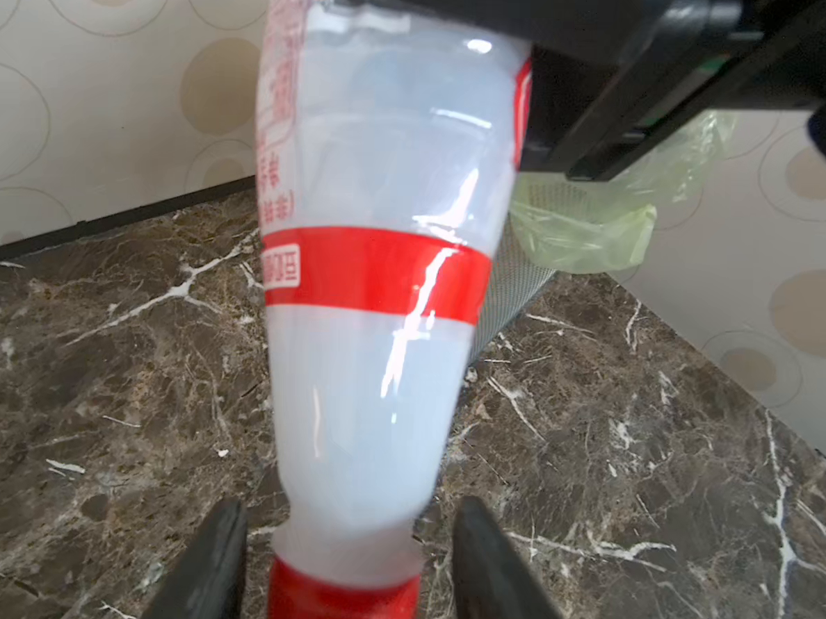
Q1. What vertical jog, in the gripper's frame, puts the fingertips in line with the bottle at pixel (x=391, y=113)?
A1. Up: 7.2 cm

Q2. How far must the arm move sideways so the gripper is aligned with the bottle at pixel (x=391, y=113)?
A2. Right: 0.9 cm

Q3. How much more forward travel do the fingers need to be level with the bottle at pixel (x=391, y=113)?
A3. Around 2.4 cm

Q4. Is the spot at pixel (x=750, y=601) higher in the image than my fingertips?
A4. No

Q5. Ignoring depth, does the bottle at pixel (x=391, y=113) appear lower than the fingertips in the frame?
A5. No

